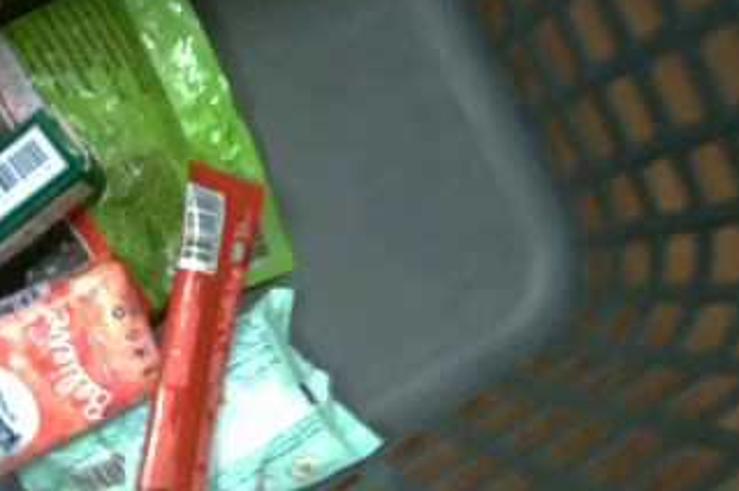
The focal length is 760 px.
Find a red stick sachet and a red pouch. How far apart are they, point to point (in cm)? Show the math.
Red stick sachet: at (181, 376), depth ≈ 27.5 cm
Red pouch: at (49, 364), depth ≈ 26.1 cm
Offset in the image plane ≈ 4.4 cm
Depth offset = 27.5 − 26.1 = 1.4 cm
Distance = √(offset in the image plane² + depth offset²) = √(4.4² + 1.4²) = 4.6 cm
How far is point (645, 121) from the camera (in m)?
0.285
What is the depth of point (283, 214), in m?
0.327
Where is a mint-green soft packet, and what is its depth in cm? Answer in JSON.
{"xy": [279, 445], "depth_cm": 29.4}
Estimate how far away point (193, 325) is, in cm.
27.7
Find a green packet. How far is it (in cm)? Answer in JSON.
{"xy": [154, 75], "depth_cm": 29.7}
